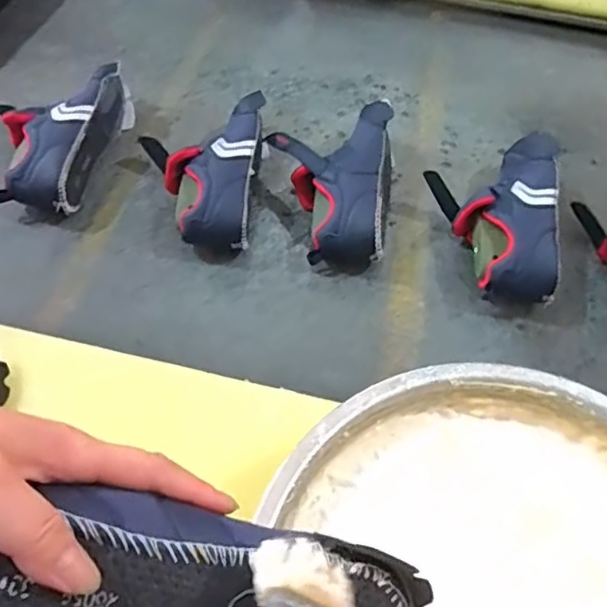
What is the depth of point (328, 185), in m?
0.655
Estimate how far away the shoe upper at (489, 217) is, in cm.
68.2
